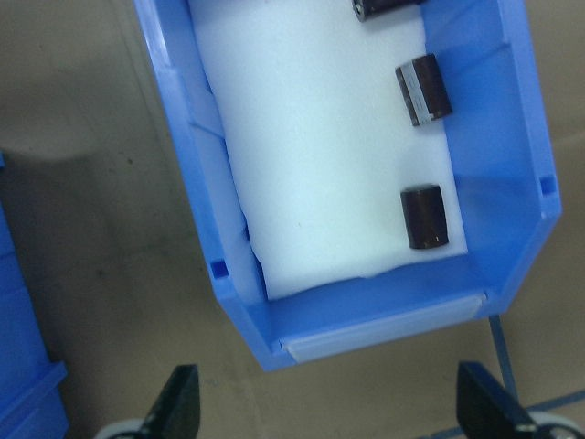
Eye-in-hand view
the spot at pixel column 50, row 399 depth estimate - 35.4 centimetres
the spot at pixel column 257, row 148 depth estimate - 33.2 centimetres
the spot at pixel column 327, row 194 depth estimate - 34.8 centimetres
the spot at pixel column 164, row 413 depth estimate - 11.3 centimetres
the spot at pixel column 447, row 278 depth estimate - 32.0 centimetres
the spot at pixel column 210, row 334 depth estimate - 37.0 centimetres
